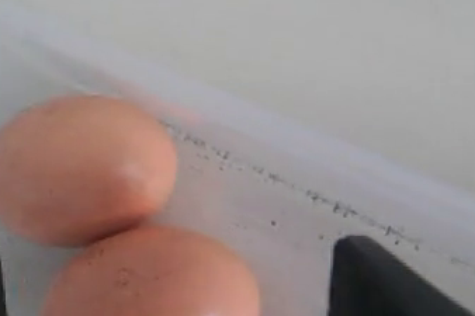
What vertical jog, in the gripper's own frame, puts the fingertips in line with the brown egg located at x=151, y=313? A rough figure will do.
Down: 1 in.
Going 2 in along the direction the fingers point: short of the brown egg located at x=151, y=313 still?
No.
